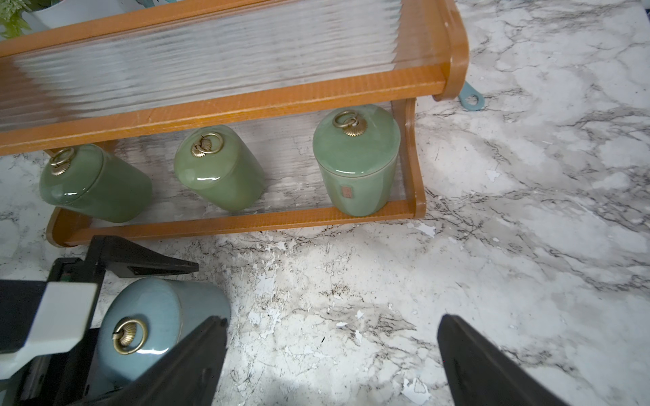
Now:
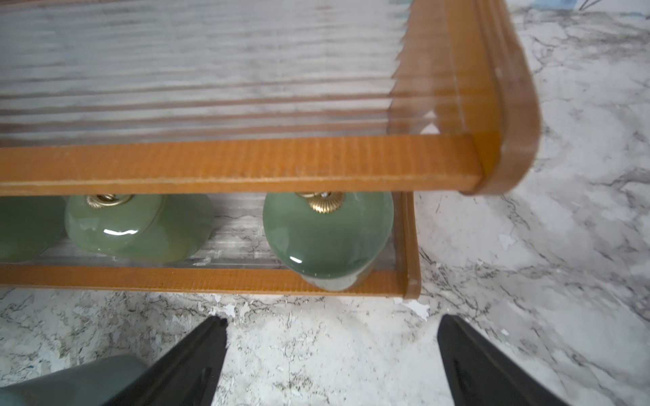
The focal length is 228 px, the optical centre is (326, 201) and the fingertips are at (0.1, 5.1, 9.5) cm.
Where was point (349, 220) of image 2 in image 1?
[371, 139]
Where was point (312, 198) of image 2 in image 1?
[346, 127]
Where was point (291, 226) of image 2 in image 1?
[332, 148]
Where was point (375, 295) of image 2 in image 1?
[392, 217]
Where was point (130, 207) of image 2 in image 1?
[218, 157]
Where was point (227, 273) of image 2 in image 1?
[279, 214]
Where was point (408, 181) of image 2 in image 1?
[405, 89]
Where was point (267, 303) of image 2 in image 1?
[309, 238]
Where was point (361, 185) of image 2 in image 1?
[379, 96]
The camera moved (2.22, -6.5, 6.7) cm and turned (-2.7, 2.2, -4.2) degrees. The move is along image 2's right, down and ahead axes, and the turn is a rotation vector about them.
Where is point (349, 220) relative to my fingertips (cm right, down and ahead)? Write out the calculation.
In image 1: (371, 139)
Lens distortion: small, but non-square pixels can throw off triangulation
Depth ≈ 12.4 cm
Right of the camera = (x - centre x) * depth / focal length = (349 - 326) * 12.4 / 228 = 1.3 cm
Down from the camera = (y - centre y) * depth / focal length = (220 - 201) * 12.4 / 228 = 1.0 cm
From the fingertips = (right, down, depth) - fingertips = (1.3, 1.0, 12.4) - (0.1, 5.1, 9.5) = (1.2, -4.1, 2.9) cm
Between the fingers? no
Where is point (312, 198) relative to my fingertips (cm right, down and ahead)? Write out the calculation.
In image 1: (346, 127)
Lens distortion: small, but non-square pixels can throw off triangulation
Depth ≈ 12.6 cm
Right of the camera = (x - centre x) * depth / focal length = (312 - 326) * 12.6 / 228 = -0.8 cm
Down from the camera = (y - centre y) * depth / focal length = (198 - 201) * 12.6 / 228 = -0.2 cm
From the fingertips = (right, down, depth) - fingertips = (-0.8, -0.2, 12.6) - (0.1, 5.1, 9.5) = (-0.9, -5.3, 3.1) cm
Between the fingers? no
